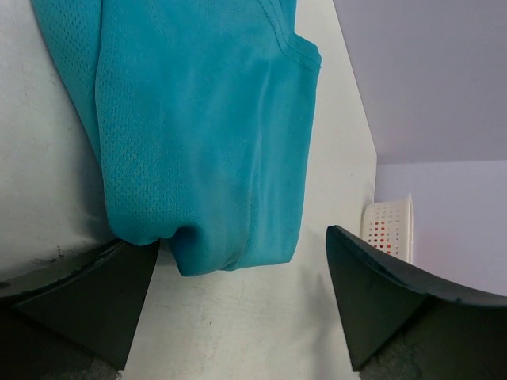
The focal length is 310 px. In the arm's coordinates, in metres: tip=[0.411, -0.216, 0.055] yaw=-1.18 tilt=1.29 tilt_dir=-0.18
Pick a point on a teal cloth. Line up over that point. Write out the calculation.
Teal cloth: pixel (192, 91)
Going straight down, the gripper lands at: (226, 228)
Gap right in the image: about -0.012 m
Gap up in the image: about 0.068 m
Image right, in the arm's axes = (cos(yaw), sin(yaw)) = (cos(-1.18), sin(-1.18)) = (0.381, -0.925)
Image up, in the arm's axes = (-sin(yaw), cos(yaw)) = (0.925, 0.381)
Move = gap right * image right + gap up * image up = -0.012 * (0.381, -0.925) + 0.068 * (0.925, 0.381) = (0.058, 0.037) m
New position = tip + move = (0.411, -0.216) + (0.058, 0.037) = (0.469, -0.179) m
Distance to move = sqrt(0.058^2 + 0.037^2) = 0.069 m
Lined up already (within 0.02 m)? 0.069 >= 0.02, so no
